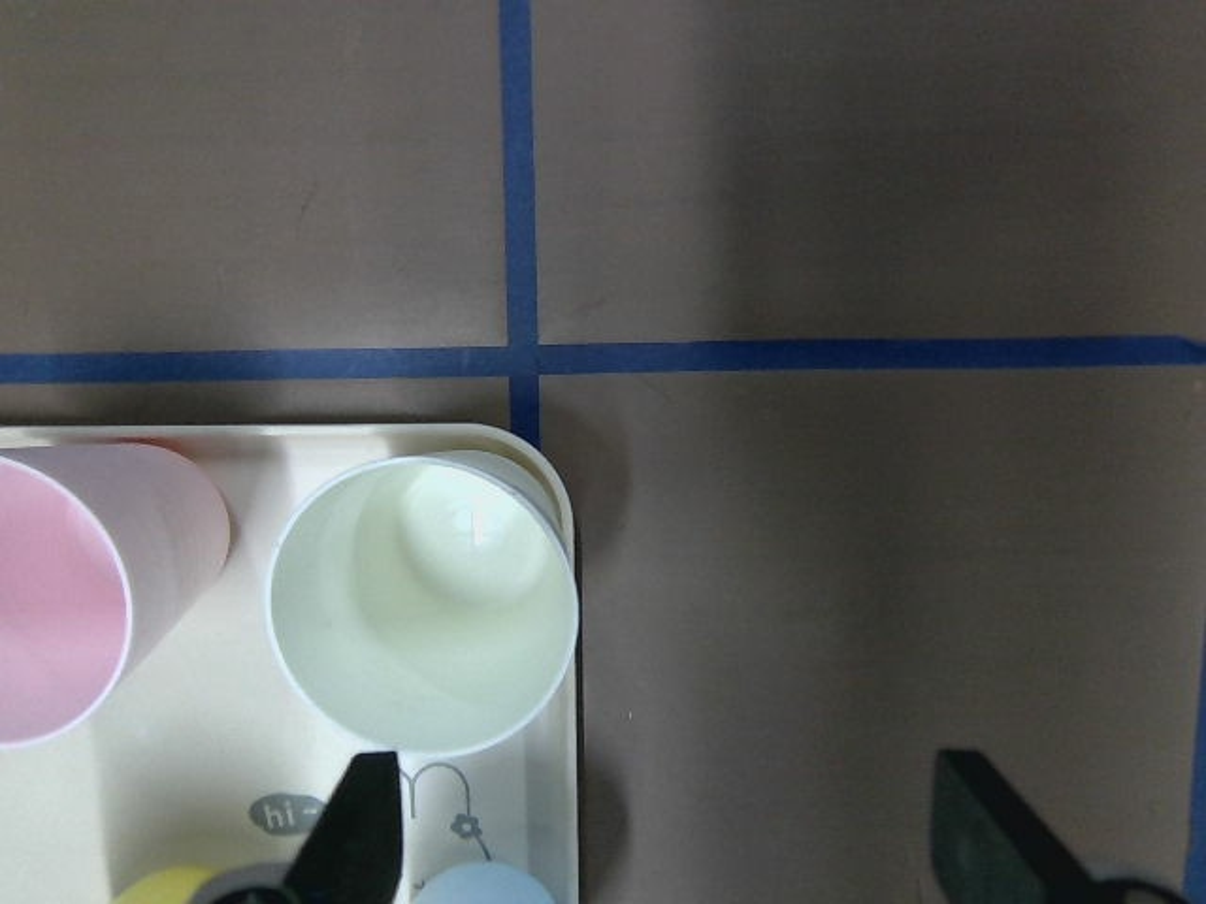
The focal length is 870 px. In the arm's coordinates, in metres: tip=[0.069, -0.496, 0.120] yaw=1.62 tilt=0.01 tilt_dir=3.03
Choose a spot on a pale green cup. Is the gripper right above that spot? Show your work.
Pale green cup: pixel (417, 607)
Spot straight below the gripper: (646, 578)
Error right in the image ≈ -0.077 m
Error up in the image ≈ -0.006 m
Image right, in the arm's axes = (cos(yaw), sin(yaw)) = (cos(1.62), sin(1.62)) = (-0.049, 0.999)
Image up, in the arm's axes = (-sin(yaw), cos(yaw)) = (-0.999, -0.049)
Move = error right × image right + error up × image up = -0.077 × (-0.049, 0.999) + (-0.006) × (-0.999, -0.049) = (0.010, -0.077) m
Goal = tip + move = (0.069, -0.496) + (0.010, -0.077) = (0.079, -0.573) m
Distance to move = √(0.010² + (-0.077)²) = 0.078 m
Lined up (within 0.02 m)? 0.078 ≥ 0.02, so no
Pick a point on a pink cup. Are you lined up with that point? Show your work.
Pink cup: pixel (68, 584)
Spot straight below the gripper: (646, 578)
Error right in the image ≈ -0.186 m
Error up in the image ≈ 0.008 m
Image right, in the arm's axes = (cos(yaw), sin(yaw)) = (cos(1.62), sin(1.62)) = (-0.049, 0.999)
Image up, in the arm's axes = (-sin(yaw), cos(yaw)) = (-0.999, -0.049)
Move = error right × image right + error up × image up = -0.186 × (-0.049, 0.999) + 0.008 × (-0.999, -0.049) = (0.001, -0.186) m
Goal = tip + move = (0.069, -0.496) + (0.001, -0.186) = (0.070, -0.682) m
Distance to move = √(0.001² + (-0.186)²) = 0.186 m
Lined up (within 0.02 m)? 0.186 ≥ 0.02, so no
